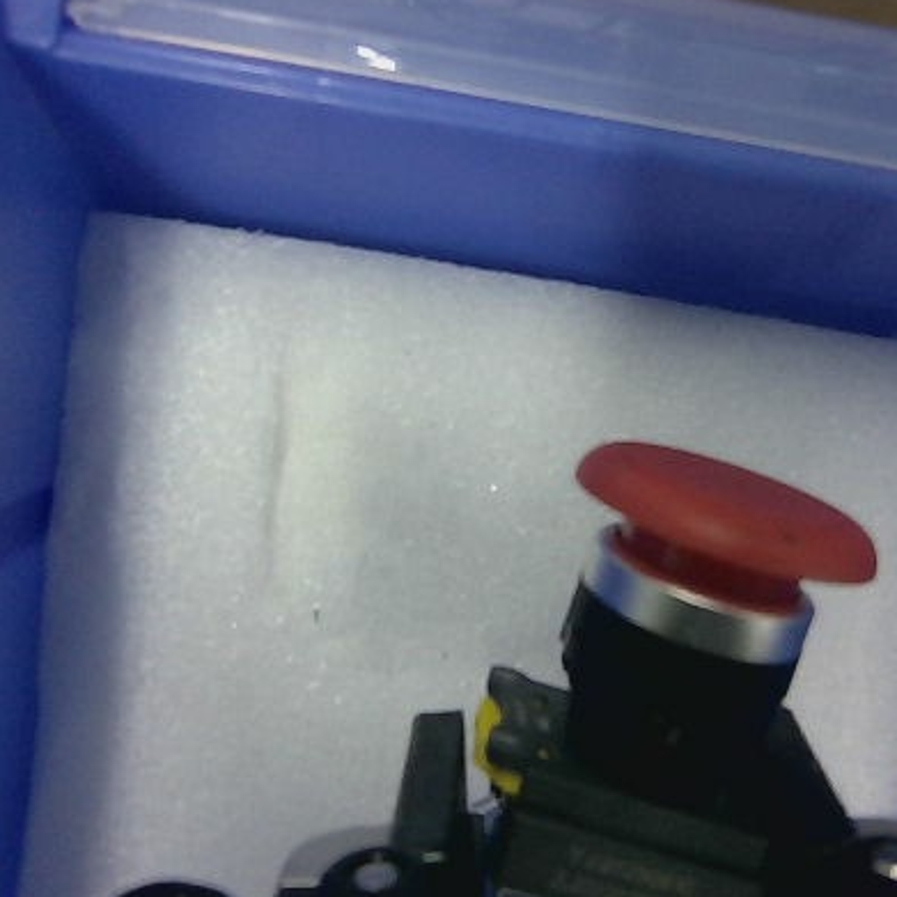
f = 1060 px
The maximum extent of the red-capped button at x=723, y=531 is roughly 4.1 centimetres.
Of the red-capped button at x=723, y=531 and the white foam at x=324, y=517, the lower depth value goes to the red-capped button.
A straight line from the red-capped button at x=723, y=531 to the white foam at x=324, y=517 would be 8.6 centimetres long.
